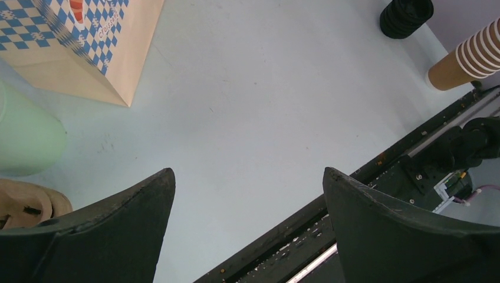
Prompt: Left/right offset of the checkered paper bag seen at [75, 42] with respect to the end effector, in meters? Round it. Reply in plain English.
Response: With respect to the gripper tips, the lateral displacement of the checkered paper bag seen at [75, 42] is 0.20 m left.

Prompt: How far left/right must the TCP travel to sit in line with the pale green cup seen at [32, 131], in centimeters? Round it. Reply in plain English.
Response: The left/right displacement of the pale green cup seen at [32, 131] relative to the tool tip is 28 cm left.

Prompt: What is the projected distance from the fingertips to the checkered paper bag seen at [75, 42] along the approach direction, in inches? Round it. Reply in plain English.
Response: In the pointing direction, the distance still to close between the jaws and the checkered paper bag seen at [75, 42] is 7 in.

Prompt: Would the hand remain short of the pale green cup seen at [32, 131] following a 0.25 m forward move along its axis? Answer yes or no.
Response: no

